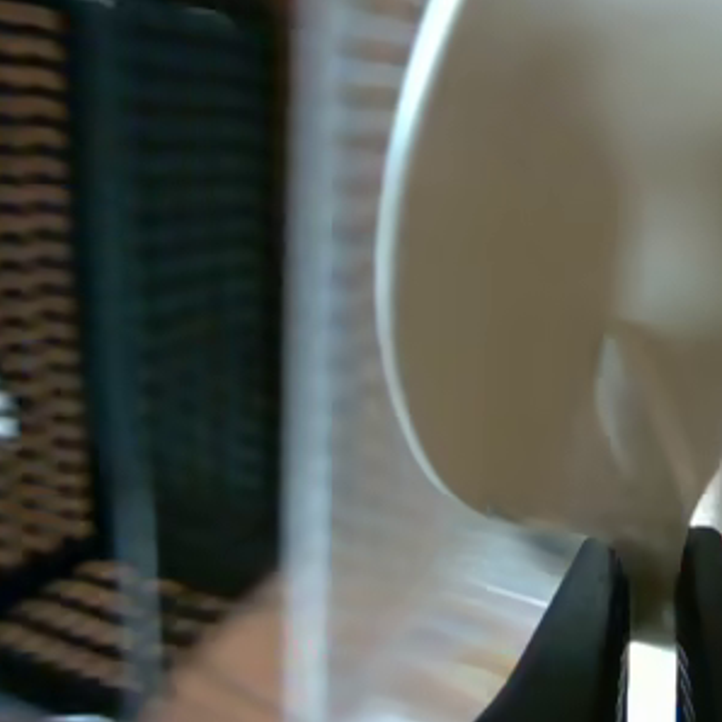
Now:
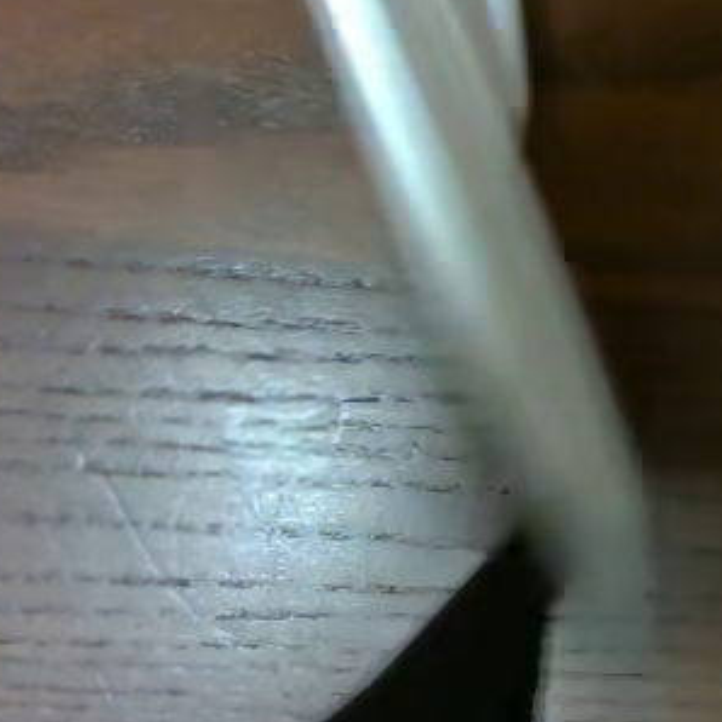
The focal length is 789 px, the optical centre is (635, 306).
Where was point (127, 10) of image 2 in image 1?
out of view
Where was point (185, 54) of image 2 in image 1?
out of view
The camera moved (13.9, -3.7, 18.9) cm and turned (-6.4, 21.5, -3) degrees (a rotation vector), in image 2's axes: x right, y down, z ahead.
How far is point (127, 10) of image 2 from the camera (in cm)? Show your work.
In image 1: out of view, so can't triangulate
Depth: about 7.8 cm
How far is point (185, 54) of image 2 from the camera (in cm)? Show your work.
In image 1: out of view, so can't triangulate
Depth: about 7.9 cm
